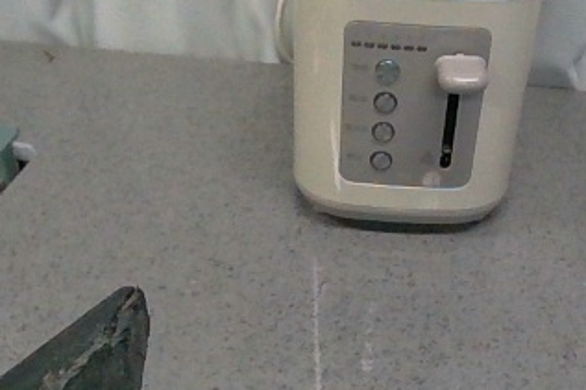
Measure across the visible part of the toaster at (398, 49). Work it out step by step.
Actual size ~ 14.3 cm
Edges: (293, 41), (529, 60)
Size in pixels = sqrt((529 - 293)**2 + (60 - 41)**2) = 237 px
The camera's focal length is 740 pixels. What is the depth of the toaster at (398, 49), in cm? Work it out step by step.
Distance from the camera = focal length * actual size / size in pixels = 740 * 14.3 / 237 = 44.6 cm
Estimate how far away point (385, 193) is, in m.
0.484
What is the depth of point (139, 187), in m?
0.544
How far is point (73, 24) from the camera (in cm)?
74.1
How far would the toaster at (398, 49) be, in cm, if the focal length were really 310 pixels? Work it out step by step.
Distance from the camera = focal length * actual size / size in pixels = 310 * 14.3 / 237 = 18.7 cm
